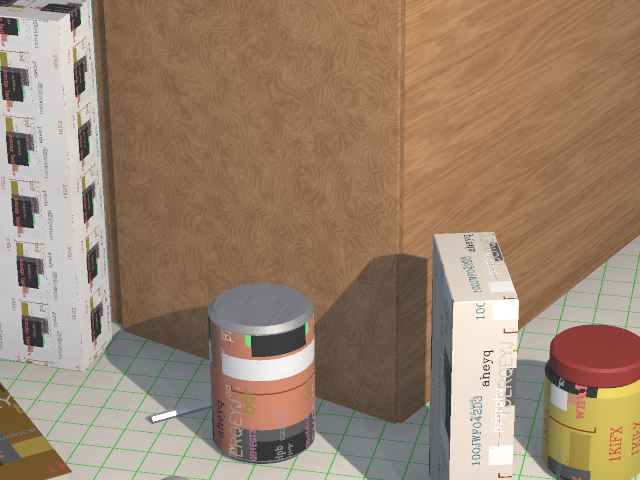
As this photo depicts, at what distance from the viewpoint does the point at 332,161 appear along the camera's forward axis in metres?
1.36

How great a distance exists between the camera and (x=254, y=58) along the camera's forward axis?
136.3 centimetres

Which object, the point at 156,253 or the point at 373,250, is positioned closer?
the point at 373,250

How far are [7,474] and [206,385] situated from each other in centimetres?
21.8

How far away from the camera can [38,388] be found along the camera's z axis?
1.46m

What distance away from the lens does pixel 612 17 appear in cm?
154.4

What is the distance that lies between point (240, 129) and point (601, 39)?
326 millimetres

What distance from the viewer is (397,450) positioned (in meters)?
1.38

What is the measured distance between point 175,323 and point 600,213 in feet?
1.23

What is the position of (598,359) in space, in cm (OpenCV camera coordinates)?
(18.8, 8.1, 130.3)

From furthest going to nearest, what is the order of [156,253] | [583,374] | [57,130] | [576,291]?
[576,291] → [156,253] → [57,130] → [583,374]

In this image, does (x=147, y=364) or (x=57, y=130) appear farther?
(x=147, y=364)

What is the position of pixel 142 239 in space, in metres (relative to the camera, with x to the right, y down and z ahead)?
(-0.138, 0.000, 1.495)

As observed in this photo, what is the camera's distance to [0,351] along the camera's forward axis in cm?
150.3

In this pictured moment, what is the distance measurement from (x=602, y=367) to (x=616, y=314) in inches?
10.89

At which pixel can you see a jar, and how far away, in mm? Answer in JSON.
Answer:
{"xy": [592, 404], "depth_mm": 1298}

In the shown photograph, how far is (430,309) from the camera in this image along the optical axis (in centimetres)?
140.7

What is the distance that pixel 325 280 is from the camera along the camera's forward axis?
140.0cm
